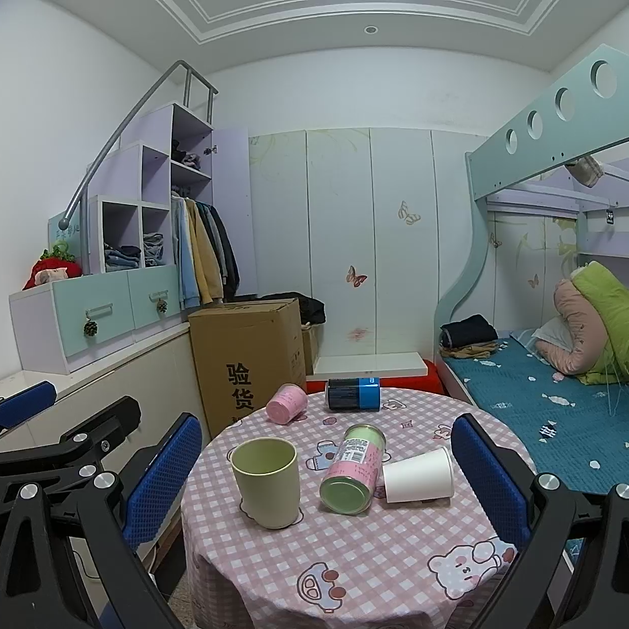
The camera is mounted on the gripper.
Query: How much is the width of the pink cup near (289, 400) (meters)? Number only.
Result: 0.062
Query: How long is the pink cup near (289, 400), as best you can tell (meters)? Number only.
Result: 0.089
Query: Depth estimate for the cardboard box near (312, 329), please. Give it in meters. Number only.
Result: 1.812
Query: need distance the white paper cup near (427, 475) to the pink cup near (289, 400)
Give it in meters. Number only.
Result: 0.333
